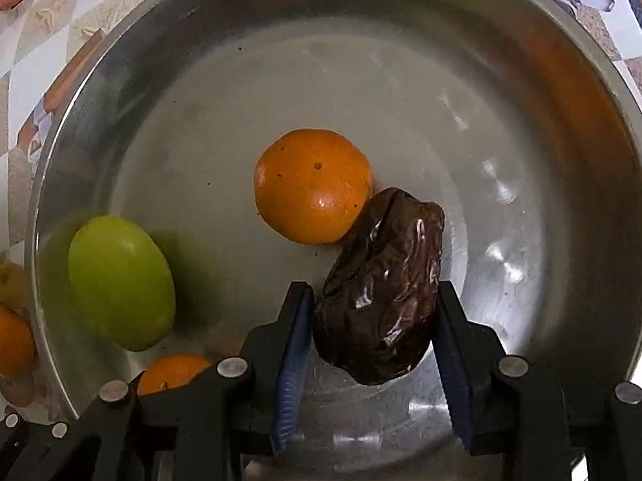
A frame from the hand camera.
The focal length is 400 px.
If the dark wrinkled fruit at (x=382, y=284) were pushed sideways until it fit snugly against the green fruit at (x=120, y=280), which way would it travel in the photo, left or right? Left.
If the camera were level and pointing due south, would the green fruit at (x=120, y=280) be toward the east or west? East.
